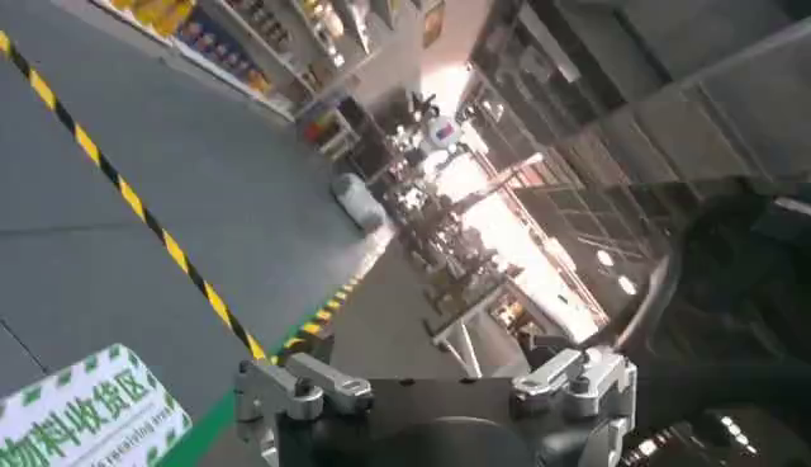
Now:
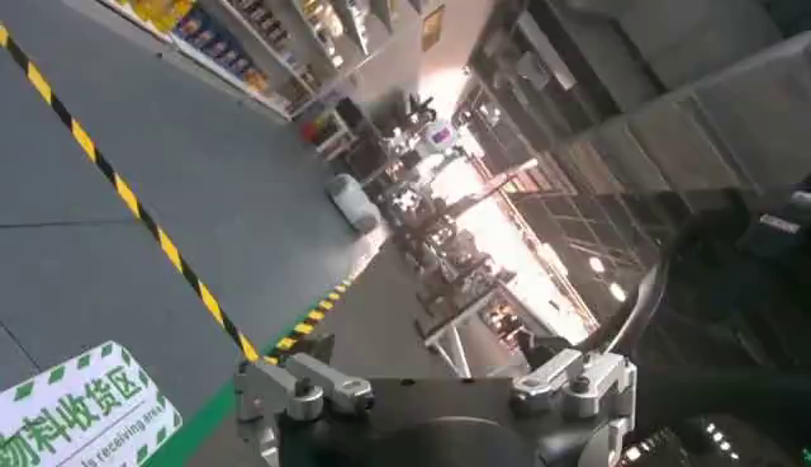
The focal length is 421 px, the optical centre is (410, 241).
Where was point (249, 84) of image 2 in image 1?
[251, 86]
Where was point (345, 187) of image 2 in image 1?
[350, 186]
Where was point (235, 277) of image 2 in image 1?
[241, 278]
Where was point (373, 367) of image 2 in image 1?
[383, 366]
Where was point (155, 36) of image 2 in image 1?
[156, 40]
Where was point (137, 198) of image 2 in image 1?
[142, 202]
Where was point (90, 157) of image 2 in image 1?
[94, 162]
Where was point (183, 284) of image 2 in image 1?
[188, 286]
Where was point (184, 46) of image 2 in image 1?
[185, 49]
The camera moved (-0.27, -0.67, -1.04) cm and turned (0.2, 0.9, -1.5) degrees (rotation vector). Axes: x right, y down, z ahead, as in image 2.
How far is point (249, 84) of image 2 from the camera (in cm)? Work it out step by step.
In image 1: (251, 86)
Lens distortion: small
Without the rotation = (251, 86) rotated by (-0.2, -0.9, 1.5) degrees = (248, 83)
Shift in x = 248 - 249 = -1 px, too small to triangulate
Depth ~ 323.5 cm
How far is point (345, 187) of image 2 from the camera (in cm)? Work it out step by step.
In image 1: (350, 186)
Lens distortion: small
Without the rotation = (350, 186) rotated by (-0.2, -0.9, 1.5) degrees = (345, 186)
Shift in y = 186 - 187 = -1 px, too small to triangulate
Depth ~ 380.1 cm
